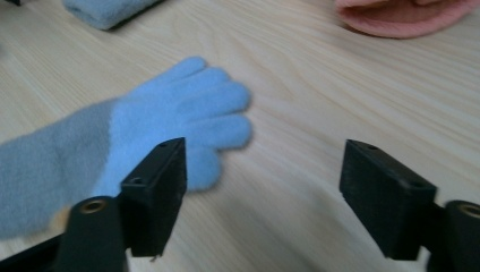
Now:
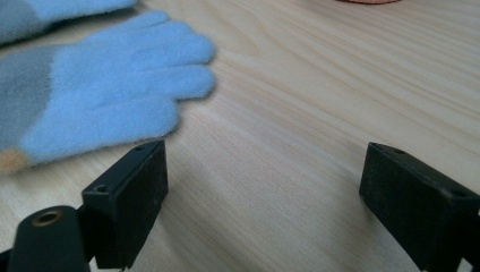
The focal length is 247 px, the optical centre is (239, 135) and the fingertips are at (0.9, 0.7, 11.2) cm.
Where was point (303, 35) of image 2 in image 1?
[334, 76]
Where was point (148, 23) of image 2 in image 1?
[188, 71]
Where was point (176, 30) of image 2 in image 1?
[214, 77]
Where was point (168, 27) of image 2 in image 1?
[206, 75]
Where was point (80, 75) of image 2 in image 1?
[134, 130]
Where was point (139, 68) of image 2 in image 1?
[184, 120]
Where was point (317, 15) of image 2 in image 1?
[346, 52]
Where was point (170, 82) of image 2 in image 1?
[212, 133]
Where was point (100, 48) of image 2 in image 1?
[148, 101]
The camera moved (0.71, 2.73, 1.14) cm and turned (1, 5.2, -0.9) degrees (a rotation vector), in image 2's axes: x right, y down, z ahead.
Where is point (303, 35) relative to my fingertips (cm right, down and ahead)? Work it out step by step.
Same point in image 1: (334, 76)
Lens distortion: small
With the camera's turn undone = (334, 76) rotated by (-1, -5.2, 0.9) degrees = (310, 84)
Shift in y = 84 - 35 = 49 px
Pixels from centre = 84 - 135 = -51 px
Depth = (focal length * move down - pixels from centre * move ahead) / shift = (247 * 2.73 - (-51) * 1.14) / 49 = (674.31 - (-58.14)) / 49 = 732.45 / 49 = 14.9 cm
Right of the camera = (x - centre x) * depth / focal length = (303 - 239) * 14.9 / 247 = 3.9 cm
Down from the camera = (y - centre y) * depth / focal length = (35 - 135) * 14.9 / 247 = -6.0 cm
From the fingertips = (right, down, depth) - fingertips = (3.9, -6.0, 14.9) - (0.9, 0.7, 11.2) = (3.0, -6.7, 3.7) cm
Is that point where the fingertips would close? no
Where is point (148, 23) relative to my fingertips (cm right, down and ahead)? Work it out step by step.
Same point in image 1: (188, 71)
Lens distortion: small
With the camera's turn undone = (188, 71) rotated by (-1, -5.2, 0.9) degrees = (165, 73)
Shift in y = 73 - 23 = 50 px
Pixels from centre = 73 - 135 = -62 px
Depth = (focal length * move down - pixels from centre * move ahead) / shift = (247 * 2.73 - (-62) * 1.14) / 50 = (674.31 - (-70.68)) / 50 = 744.99 / 50 = 14.9 cm
Right of the camera = (x - centre x) * depth / focal length = (148 - 239) * 14.9 / 247 = -5.5 cm
Down from the camera = (y - centre y) * depth / focal length = (23 - 135) * 14.9 / 247 = -6.8 cm
From the fingertips = (right, down, depth) - fingertips = (-5.5, -6.8, 14.9) - (0.9, 0.7, 11.2) = (-6.4, -7.5, 3.7) cm
Is that point where the fingertips would close? no
